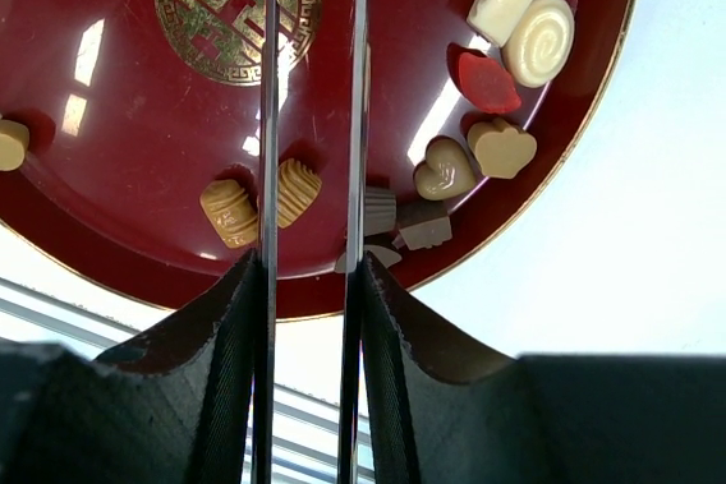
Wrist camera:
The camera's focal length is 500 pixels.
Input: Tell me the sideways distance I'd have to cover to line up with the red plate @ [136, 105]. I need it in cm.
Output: I'd say 8.2 cm left.
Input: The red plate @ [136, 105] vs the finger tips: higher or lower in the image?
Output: The red plate @ [136, 105] is higher in the image.
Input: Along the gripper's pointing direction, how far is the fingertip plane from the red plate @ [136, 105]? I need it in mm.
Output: Close to 98 mm.
